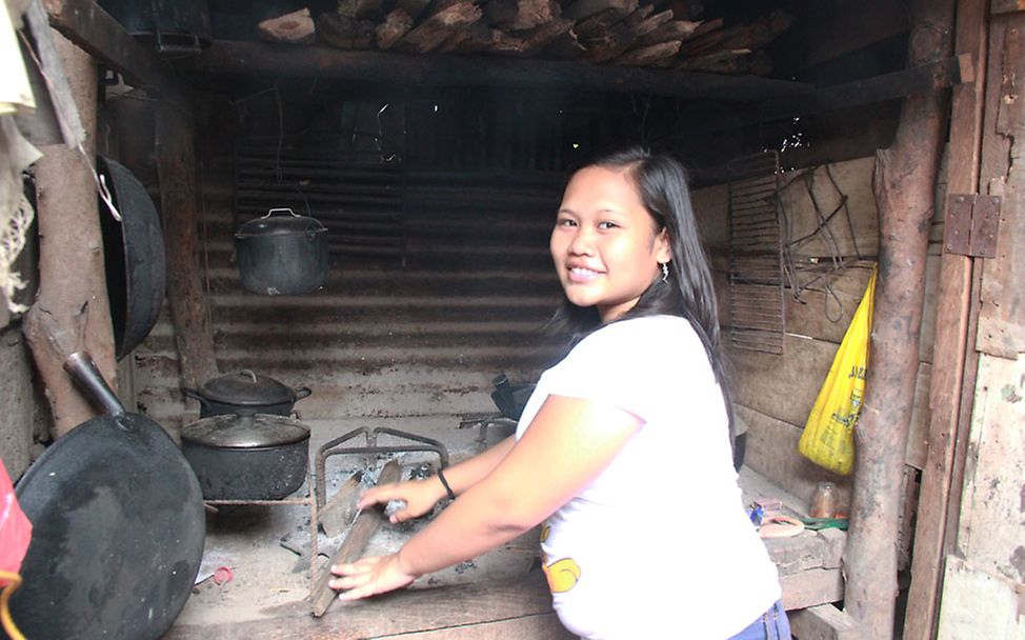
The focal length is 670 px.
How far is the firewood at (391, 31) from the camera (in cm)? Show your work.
Opposite edges: (408, 12), (376, 47)
Physical size ≈ 20.4 cm
Size in pixels = √((408 - 376)² + (47 - 12)²) = 47 px
Distance = focal length × physical size / size in pixels = 670 × 20.4 / 47 = 290.8 cm
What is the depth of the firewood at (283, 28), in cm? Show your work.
Opposite edges: (261, 34), (313, 19)
Physical size ≈ 23.5 cm
Size in pixels = √((313 - 261)² + (34 - 19)²) = 54 px
Distance = focal length × physical size / size in pixels = 670 × 23.5 / 54 = 291.6 cm
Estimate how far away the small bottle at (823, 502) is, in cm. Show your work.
Opposite edges: (823, 481), (823, 518)
Physical size ≈ 19.2 cm
Size in pixels = 518 - 481 = 37 px
Distance = focal length × physical size / size in pixels = 670 × 19.2 / 37 = 347.7 cm
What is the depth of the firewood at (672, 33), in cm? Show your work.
Opposite edges: (638, 41), (700, 22)
Physical size ≈ 29.5 cm
Size in pixels = √((700 - 638)² + (41 - 22)²) = 65 px
Distance = focal length × physical size / size in pixels = 670 × 29.5 / 65 = 304.1 cm
